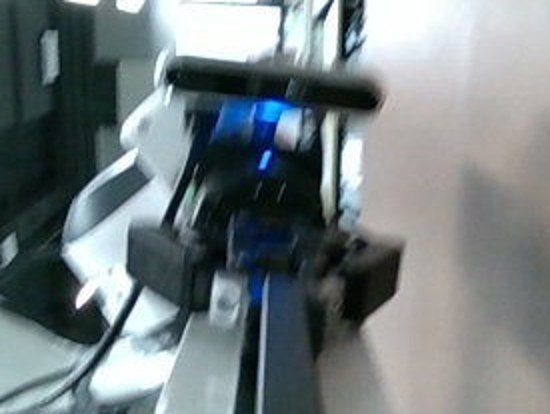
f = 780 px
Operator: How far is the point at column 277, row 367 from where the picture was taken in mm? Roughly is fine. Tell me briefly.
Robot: Approximately 177 mm.
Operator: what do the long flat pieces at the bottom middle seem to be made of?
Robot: probably metal
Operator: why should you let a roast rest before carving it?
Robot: resting helps the meat hold on to its juices so it stays moist when you cut it.
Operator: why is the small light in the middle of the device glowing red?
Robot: it isn't red, the small light is glowing blue.
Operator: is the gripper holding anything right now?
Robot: no, it doesn't look like the gripper is holding anything.
